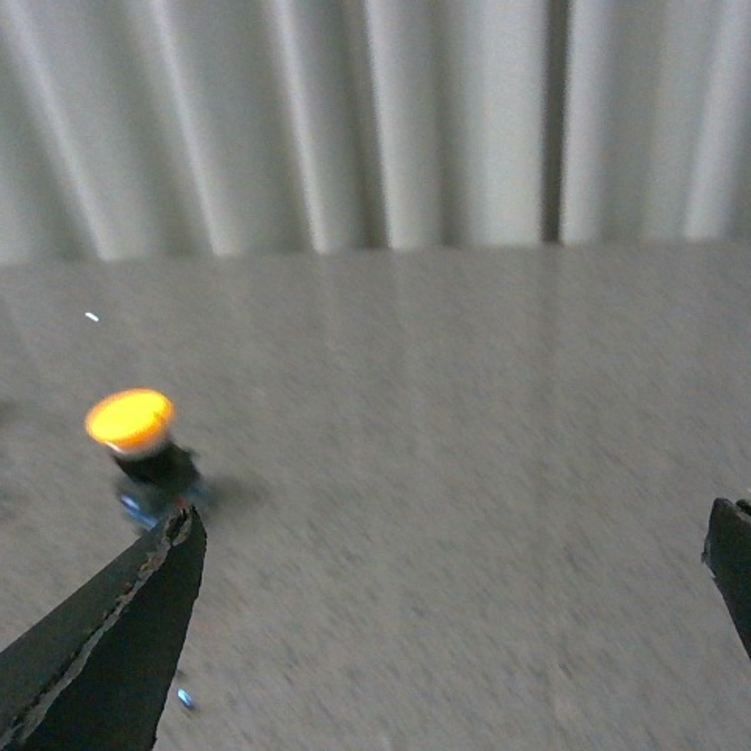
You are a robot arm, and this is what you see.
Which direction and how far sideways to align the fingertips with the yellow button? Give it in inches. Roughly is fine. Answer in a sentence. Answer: Compared with the fingertips, the yellow button sits off to the side by 5 inches left.
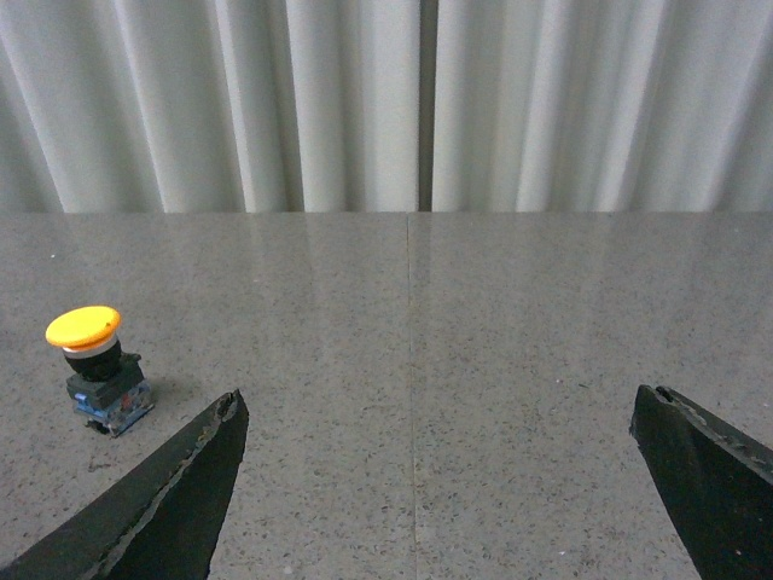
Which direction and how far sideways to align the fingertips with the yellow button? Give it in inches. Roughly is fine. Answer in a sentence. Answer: Compared with the fingertips, the yellow button sits off to the side by 7 inches left.
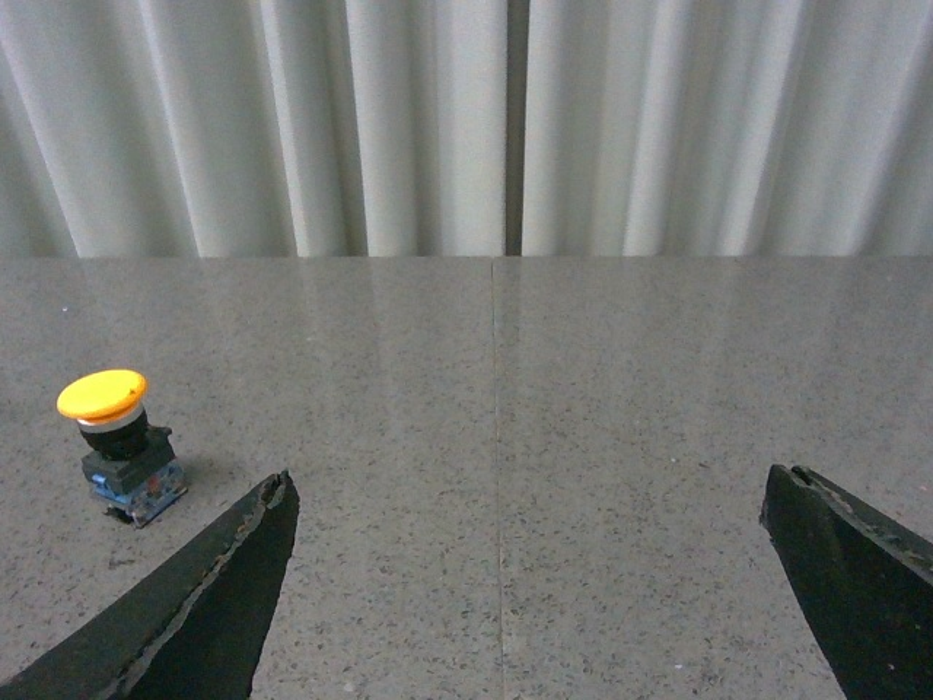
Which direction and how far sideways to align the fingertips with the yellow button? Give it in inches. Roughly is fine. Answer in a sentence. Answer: Compared with the fingertips, the yellow button sits off to the side by 7 inches left.
